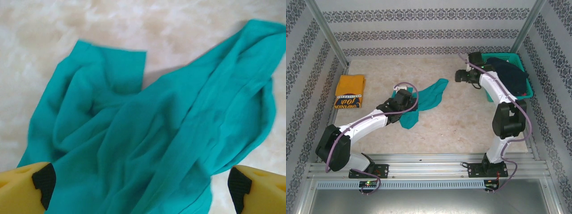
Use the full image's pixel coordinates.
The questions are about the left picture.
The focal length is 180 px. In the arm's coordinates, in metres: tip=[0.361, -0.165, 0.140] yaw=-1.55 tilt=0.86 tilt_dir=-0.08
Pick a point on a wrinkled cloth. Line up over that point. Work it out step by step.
Wrinkled cloth: pixel (147, 134)
Where the gripper would land: (133, 176)
Offset right in the picture ≈ 0.014 m
Offset up in the picture ≈ 0.038 m
Picture right, in the arm's axes = (cos(yaw), sin(yaw)) = (cos(-1.55), sin(-1.55)) = (0.021, -1.000)
Picture up, in the arm's axes = (-sin(yaw), cos(yaw)) = (1.000, 0.021)
Move = offset right * picture right + offset up * picture up = 0.014 * (0.021, -1.000) + 0.038 * (1.000, 0.021) = (0.038, -0.013) m
Target = tip + move = (0.361, -0.165) + (0.038, -0.013) = (0.399, -0.178) m
Length of the move = sqrt(0.038^2 + (-0.013)^2) = 0.040 m
Lined up to begin with (within 0.02 m)? 0.040 >= 0.02, so no
